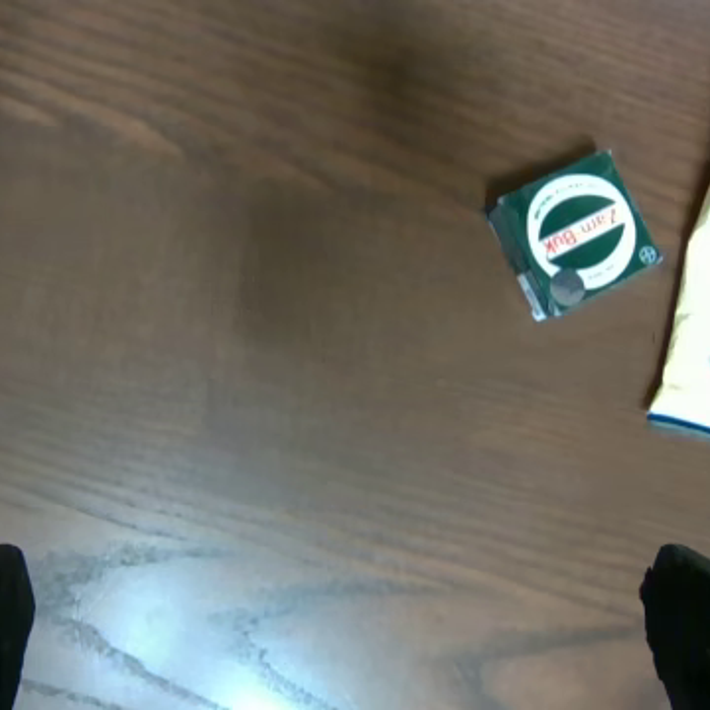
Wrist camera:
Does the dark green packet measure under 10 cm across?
yes
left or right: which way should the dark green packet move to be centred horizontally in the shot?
left
